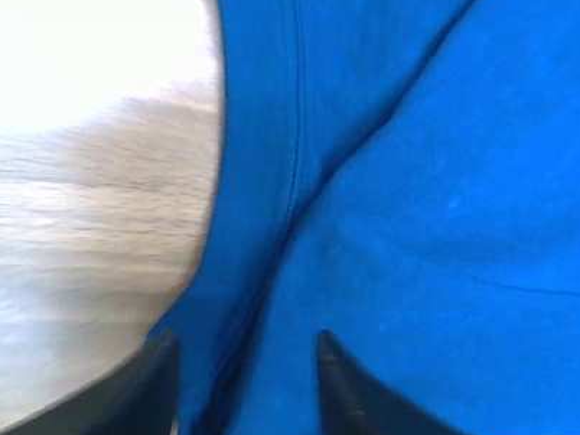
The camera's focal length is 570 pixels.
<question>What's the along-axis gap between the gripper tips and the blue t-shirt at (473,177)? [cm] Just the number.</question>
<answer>6.6</answer>
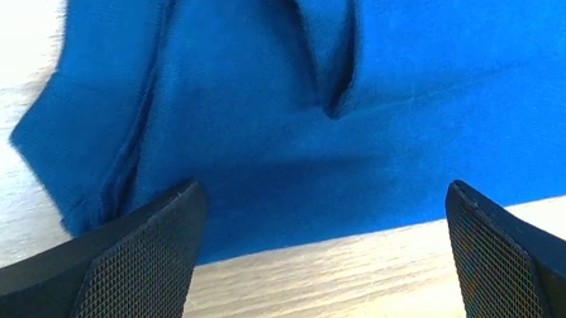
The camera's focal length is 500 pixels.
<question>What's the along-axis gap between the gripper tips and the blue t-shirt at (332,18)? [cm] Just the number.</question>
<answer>1.8</answer>
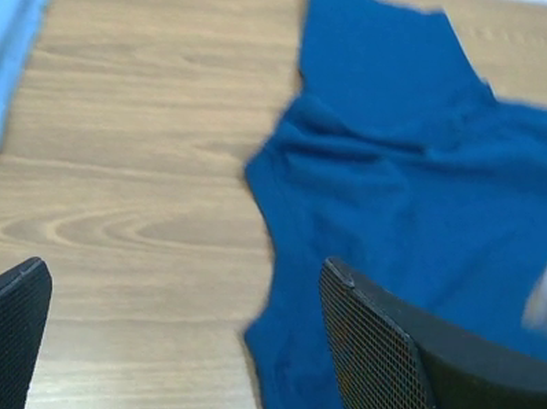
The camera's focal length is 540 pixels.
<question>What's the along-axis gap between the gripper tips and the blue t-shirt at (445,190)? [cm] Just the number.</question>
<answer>22.1</answer>
